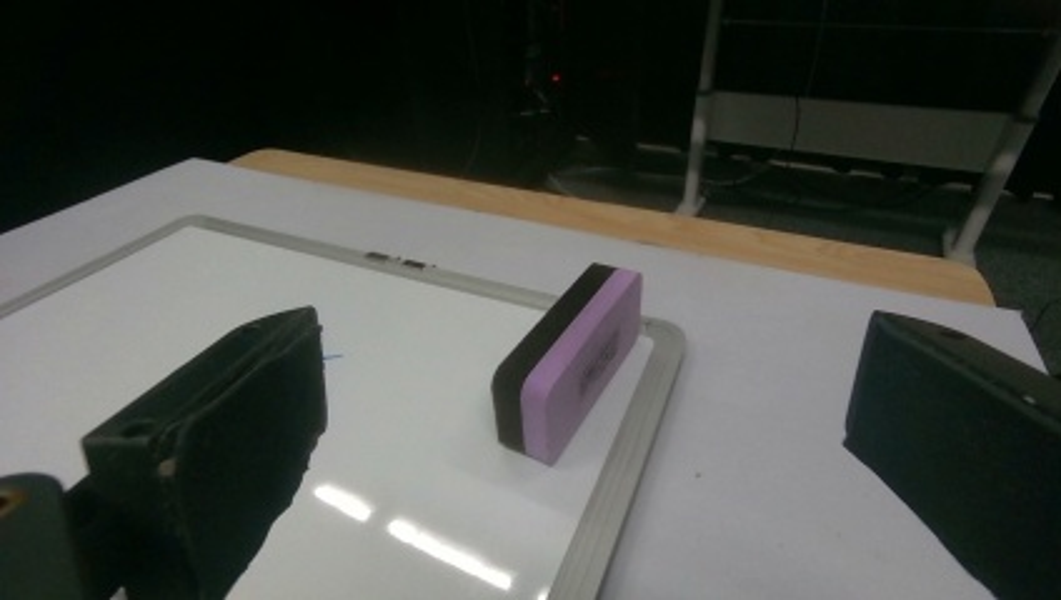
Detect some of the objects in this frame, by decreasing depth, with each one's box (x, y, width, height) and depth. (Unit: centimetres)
1. white metal stand: [676, 0, 385, 265], 138.2 cm
2. whiteboard: [0, 218, 683, 382], 24.8 cm
3. purple whiteboard eraser: [493, 265, 150, 200], 23.4 cm

